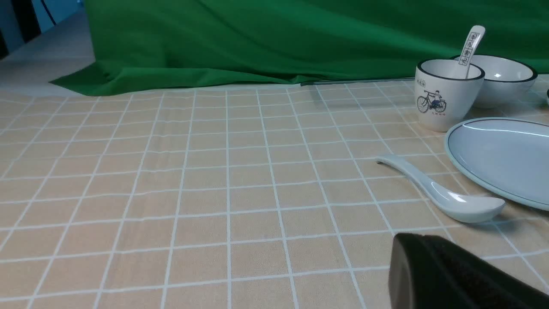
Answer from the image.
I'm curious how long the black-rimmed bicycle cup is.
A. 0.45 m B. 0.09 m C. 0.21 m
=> B.
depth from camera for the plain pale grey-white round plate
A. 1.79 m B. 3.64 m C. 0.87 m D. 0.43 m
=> D.
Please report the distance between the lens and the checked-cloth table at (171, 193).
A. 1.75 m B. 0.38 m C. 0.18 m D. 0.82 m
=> B.
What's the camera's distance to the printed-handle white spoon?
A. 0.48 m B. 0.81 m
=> A.
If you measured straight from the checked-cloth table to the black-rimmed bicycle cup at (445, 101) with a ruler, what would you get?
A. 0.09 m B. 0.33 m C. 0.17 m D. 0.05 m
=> B.
